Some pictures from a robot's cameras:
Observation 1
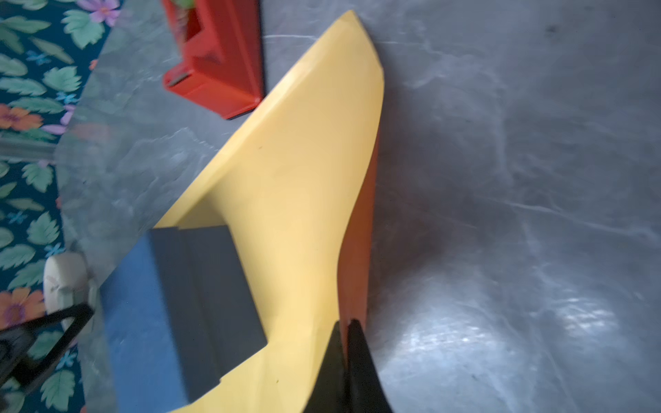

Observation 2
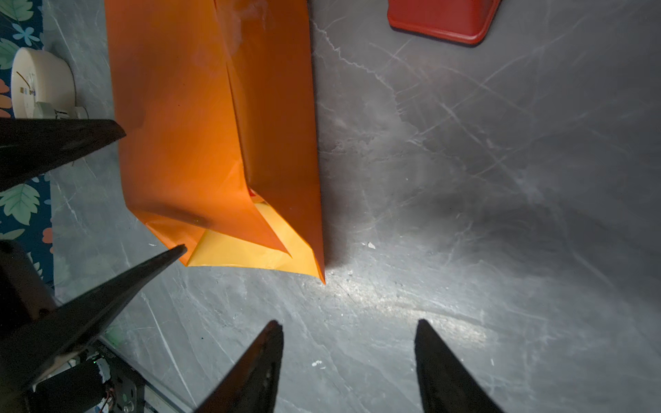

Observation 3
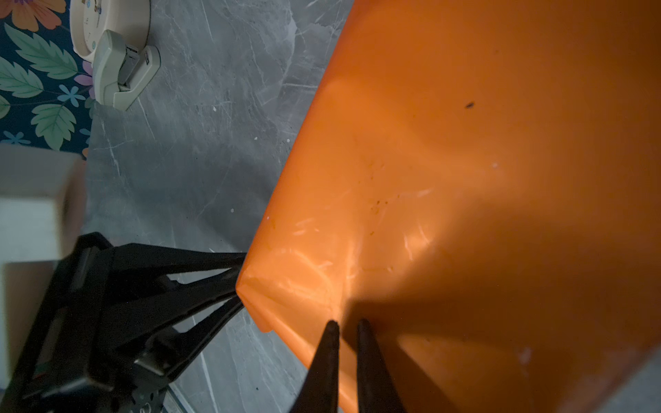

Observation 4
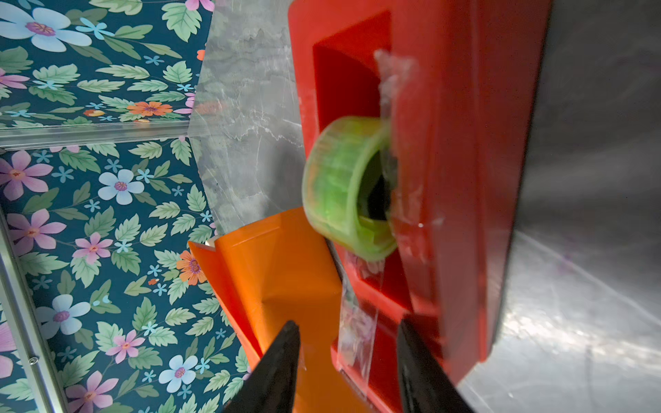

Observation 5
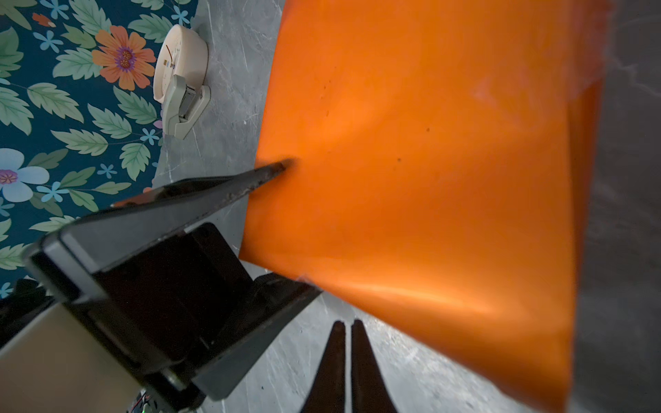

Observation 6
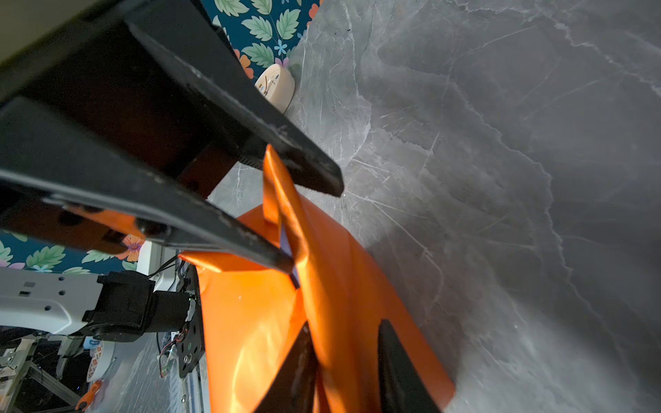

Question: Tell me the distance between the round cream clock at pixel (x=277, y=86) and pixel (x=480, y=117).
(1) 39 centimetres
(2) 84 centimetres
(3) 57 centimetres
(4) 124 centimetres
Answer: (1) 39 centimetres

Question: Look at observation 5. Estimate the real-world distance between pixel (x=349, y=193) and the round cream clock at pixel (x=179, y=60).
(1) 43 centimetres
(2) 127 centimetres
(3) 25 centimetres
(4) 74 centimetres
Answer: (1) 43 centimetres

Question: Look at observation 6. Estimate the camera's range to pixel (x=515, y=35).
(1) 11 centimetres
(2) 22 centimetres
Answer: (2) 22 centimetres

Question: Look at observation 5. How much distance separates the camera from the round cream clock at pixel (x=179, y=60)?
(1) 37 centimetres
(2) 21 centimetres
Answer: (1) 37 centimetres

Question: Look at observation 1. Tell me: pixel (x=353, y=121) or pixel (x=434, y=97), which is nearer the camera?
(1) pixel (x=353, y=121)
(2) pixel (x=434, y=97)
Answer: (2) pixel (x=434, y=97)

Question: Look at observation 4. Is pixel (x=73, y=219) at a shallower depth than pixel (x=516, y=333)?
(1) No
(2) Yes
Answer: (1) No

